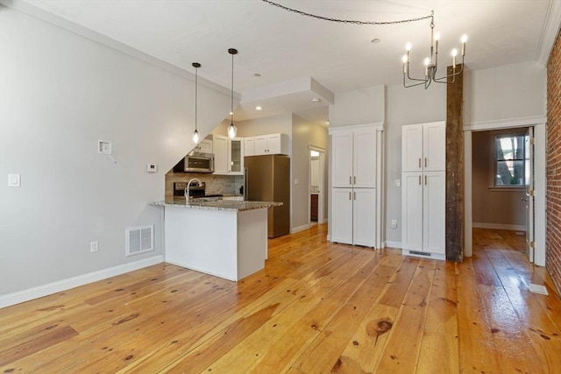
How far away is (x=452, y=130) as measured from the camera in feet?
13.1

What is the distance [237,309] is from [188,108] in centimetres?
308

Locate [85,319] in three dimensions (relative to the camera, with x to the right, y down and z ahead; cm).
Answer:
(-167, 113, 232)

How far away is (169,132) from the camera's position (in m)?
3.97

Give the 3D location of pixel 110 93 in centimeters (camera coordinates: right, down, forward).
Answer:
(-206, -113, 329)

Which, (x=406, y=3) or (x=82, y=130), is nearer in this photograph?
(x=406, y=3)

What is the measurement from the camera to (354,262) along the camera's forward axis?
3904 mm

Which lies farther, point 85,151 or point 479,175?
point 479,175

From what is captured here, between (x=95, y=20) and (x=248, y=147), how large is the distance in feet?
11.7

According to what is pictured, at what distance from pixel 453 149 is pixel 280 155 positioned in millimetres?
3074

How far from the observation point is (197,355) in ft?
6.03

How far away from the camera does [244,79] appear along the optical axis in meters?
4.46

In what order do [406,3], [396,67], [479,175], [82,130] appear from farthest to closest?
[479,175], [396,67], [82,130], [406,3]

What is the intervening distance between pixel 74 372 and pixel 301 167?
520cm

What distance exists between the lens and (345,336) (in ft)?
6.69

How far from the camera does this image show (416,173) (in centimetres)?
420

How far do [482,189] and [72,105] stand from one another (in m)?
8.09

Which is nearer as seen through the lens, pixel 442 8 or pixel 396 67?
pixel 442 8

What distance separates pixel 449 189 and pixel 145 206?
4.34 m

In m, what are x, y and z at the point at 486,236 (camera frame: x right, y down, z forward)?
(4.21, 1.02, 5.55)

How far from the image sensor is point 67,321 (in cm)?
228

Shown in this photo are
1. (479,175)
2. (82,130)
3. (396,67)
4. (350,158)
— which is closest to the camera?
(82,130)

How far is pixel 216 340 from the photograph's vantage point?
2.01 meters
